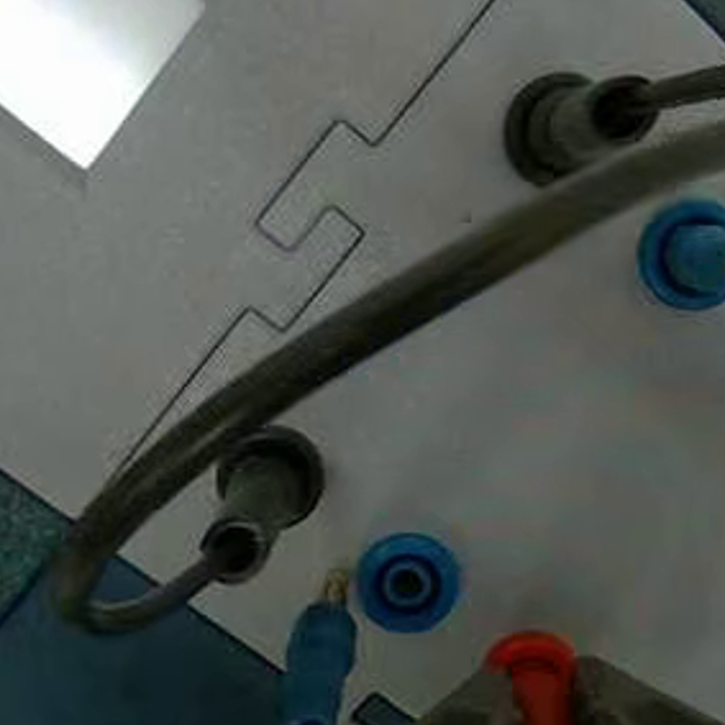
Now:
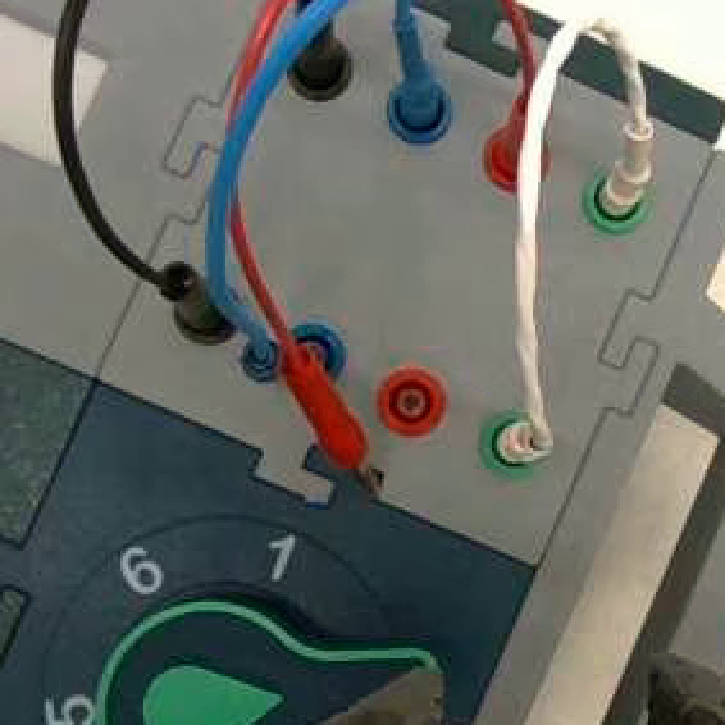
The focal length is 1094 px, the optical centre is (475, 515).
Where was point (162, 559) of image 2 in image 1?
out of view
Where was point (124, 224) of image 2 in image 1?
[175, 310]
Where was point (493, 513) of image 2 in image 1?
out of view
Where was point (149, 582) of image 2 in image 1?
out of view
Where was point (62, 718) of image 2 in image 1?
out of view
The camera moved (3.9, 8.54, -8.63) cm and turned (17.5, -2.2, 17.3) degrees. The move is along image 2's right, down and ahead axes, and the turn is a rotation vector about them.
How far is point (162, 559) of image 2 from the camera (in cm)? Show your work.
Same point in image 1: out of view, so can't triangulate
Depth by eye ≈ 22.1 cm
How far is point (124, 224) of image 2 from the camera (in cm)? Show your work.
Same point in image 1: (175, 310)
Lens distortion: small
With the camera's turn undone = (175, 310) rotated by (-17.5, 2.2, -17.3) degrees = (222, 734)
Parallax in y = 734 - 224 = 510 px
Pixels from centre = 734 - 515 = 219 px
Depth = (focal length · move down - pixels from centre · move ahead) / parallax = (1094 · 8.54 - 219 · (-8.63)) / 510 = (9342.76 - (-1889.97)) / 510 = 11232.73 / 510 = 22.0 cm
